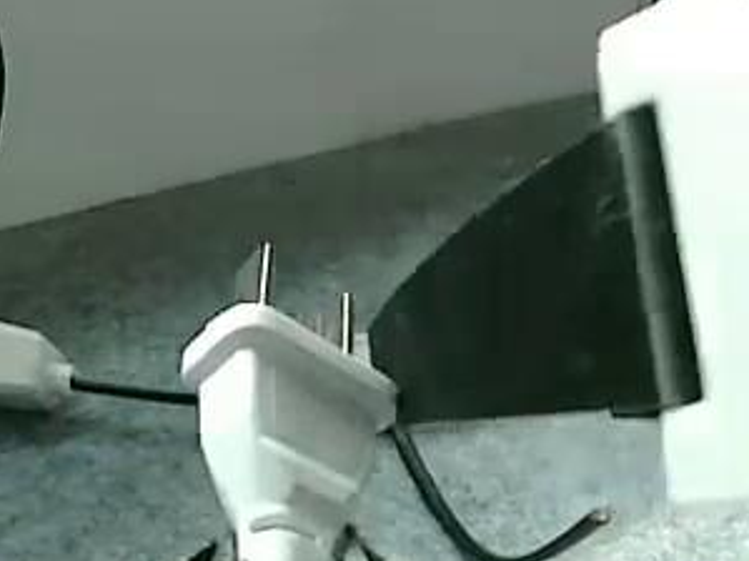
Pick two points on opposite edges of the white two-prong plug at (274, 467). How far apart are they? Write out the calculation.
Real size ≈ 1.9 cm
Opposite edges: (214, 481), (375, 445)
Size in pixels = √((375 - 214)² + (481 - 445)²) = 165 px
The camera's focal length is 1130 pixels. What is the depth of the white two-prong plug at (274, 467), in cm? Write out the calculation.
Depth = focal length × real size / size in pixels = 1130 × 1.9 / 165 = 13.0 cm
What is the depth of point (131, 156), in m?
0.493
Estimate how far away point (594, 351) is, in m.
0.095
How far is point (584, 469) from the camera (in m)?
0.341
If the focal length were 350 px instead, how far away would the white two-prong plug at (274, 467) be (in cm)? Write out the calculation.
Depth = focal length × real size / size in pixels = 350 × 1.9 / 165 = 4.0 cm
